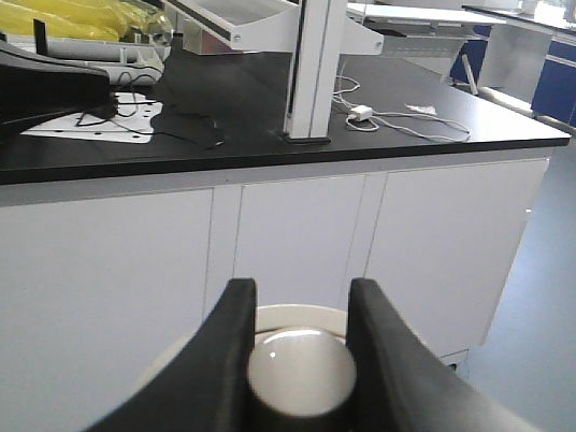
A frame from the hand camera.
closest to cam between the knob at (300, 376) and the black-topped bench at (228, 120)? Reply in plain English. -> For the knob at (300, 376) versus the black-topped bench at (228, 120), closer to the camera is the knob.
